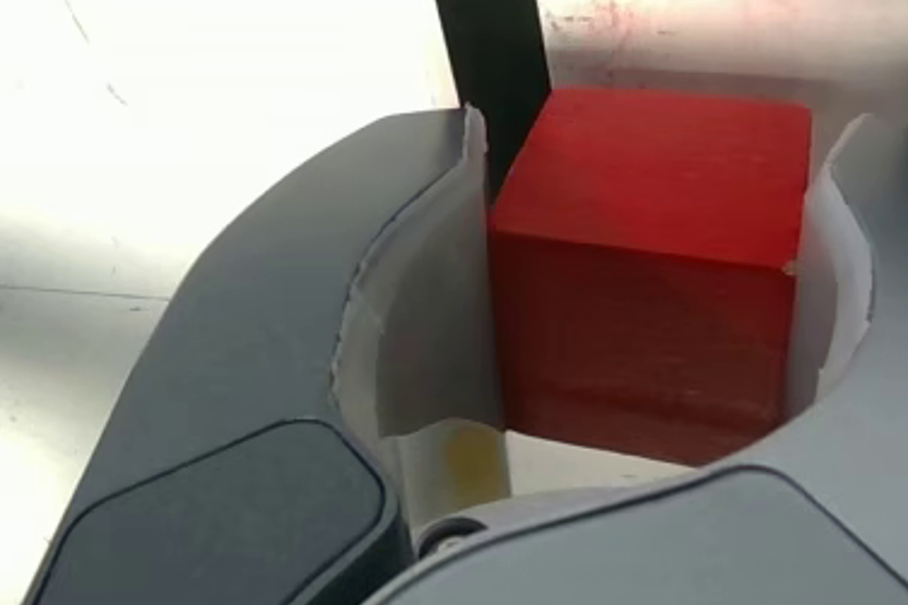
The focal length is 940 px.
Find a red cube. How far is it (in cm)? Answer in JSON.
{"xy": [649, 206], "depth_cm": 12.2}
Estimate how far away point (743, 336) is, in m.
0.116
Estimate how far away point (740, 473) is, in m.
0.063
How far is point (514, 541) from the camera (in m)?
0.061
